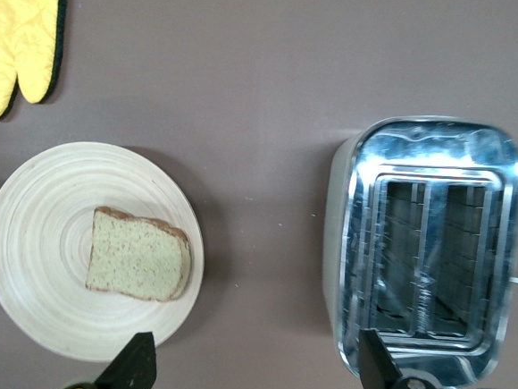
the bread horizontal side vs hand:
left
